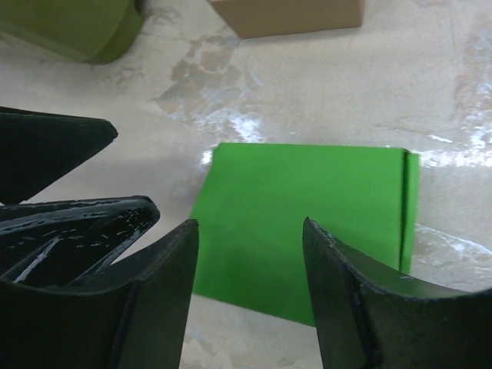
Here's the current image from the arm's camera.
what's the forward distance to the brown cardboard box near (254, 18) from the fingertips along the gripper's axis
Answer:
The approach-axis offset between the TCP and the brown cardboard box is 13.8 cm.
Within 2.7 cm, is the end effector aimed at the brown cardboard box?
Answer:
No
